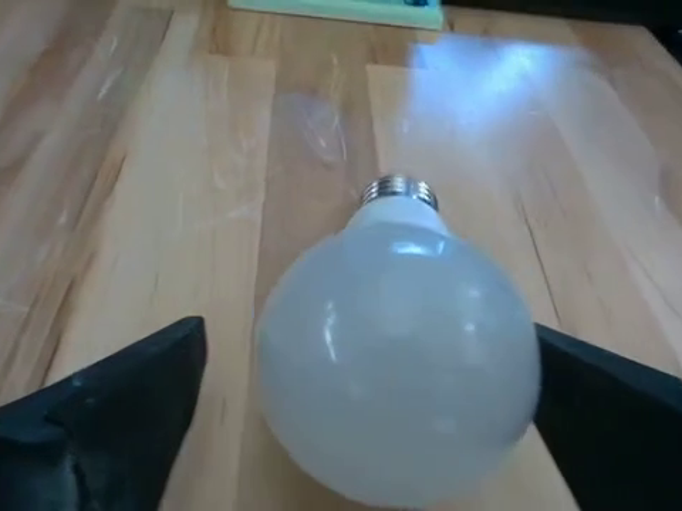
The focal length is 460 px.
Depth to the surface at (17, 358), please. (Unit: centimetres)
approx. 11.3 cm
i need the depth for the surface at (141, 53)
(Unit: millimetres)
approx. 211 mm
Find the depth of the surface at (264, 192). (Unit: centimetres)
approx. 16.6 cm
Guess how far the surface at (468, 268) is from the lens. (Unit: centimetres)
approx. 8.6 cm
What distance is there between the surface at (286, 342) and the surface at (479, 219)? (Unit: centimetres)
approx. 11.5 cm
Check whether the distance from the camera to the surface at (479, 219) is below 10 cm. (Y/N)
N
